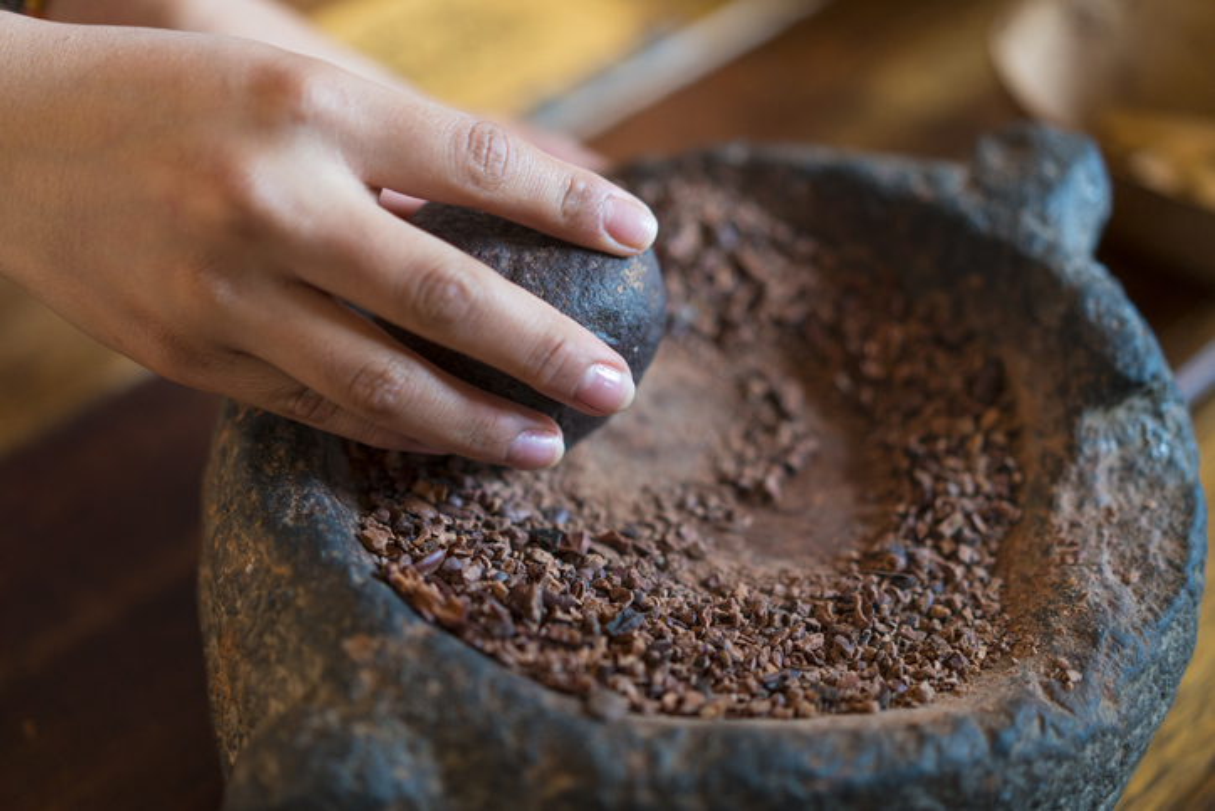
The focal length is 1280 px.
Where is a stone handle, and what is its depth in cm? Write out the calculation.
Pixel: (1042, 188)
Opposite edges: (979, 143), (1101, 229)
Size in pixels = sqrt((1101 - 979)^2 + (229 - 143)^2) = 149 px
True size: about 4.2 cm
Distance from the camera = focal length * true size / size in pixels = 1280 * 4.2 / 149 = 36.1 cm
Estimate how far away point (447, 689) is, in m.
0.233
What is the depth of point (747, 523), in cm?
32.0
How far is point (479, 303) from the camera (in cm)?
24.9
